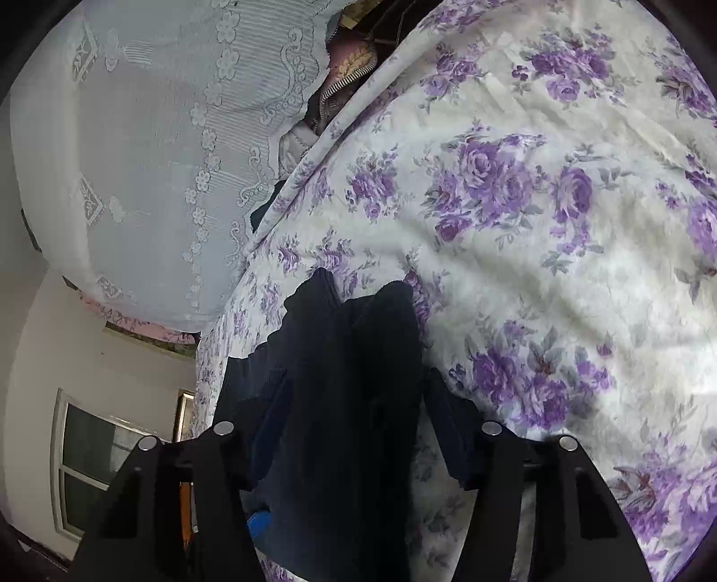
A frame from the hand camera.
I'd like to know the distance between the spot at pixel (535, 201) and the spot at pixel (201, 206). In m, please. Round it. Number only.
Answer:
0.64
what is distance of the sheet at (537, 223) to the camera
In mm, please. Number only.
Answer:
82
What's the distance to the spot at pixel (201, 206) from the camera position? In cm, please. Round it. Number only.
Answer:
52
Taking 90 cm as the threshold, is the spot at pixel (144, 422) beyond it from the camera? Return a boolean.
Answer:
true
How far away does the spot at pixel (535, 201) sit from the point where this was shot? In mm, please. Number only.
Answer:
84
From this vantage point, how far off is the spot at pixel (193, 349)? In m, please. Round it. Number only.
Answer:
1.67
